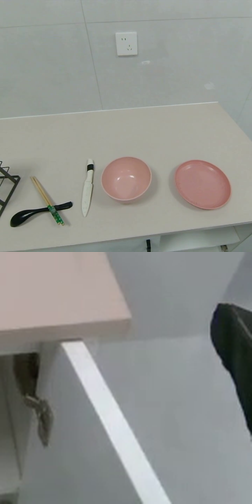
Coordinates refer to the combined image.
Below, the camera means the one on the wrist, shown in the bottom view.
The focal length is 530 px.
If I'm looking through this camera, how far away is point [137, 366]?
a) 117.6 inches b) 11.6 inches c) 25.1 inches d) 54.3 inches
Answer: d) 54.3 inches
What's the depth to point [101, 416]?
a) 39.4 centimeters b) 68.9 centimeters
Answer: a) 39.4 centimeters
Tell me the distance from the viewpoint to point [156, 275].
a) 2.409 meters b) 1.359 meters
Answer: b) 1.359 meters
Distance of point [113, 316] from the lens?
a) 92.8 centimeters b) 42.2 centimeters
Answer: b) 42.2 centimeters
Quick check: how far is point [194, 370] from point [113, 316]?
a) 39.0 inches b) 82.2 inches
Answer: a) 39.0 inches
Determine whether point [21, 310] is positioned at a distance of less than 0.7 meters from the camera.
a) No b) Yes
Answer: b) Yes
